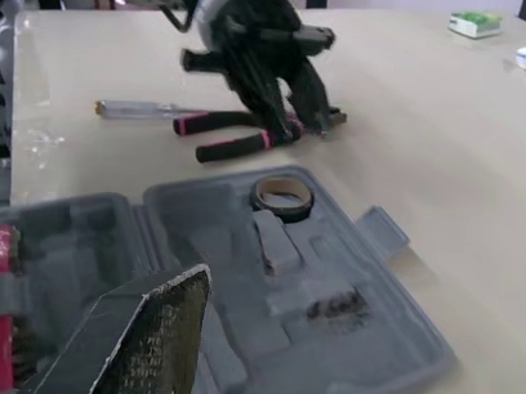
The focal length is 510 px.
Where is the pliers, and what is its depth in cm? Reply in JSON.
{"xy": [203, 121], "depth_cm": 43.9}
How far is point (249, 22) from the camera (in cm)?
32.0
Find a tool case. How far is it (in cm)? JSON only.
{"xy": [315, 336], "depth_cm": 26.7}
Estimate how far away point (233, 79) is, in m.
0.342
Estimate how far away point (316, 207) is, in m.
0.357
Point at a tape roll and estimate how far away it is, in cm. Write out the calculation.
Location: (270, 191)
Endpoints: (254, 184), (311, 209)
Size in the image = sqrt((311 - 254)^2 + (209 - 184)^2) = 62 px
Actual size ≈ 4.4 cm
Distance = focal length * actual size / size in the image = 510 * 4.4 / 62 = 36.2 cm
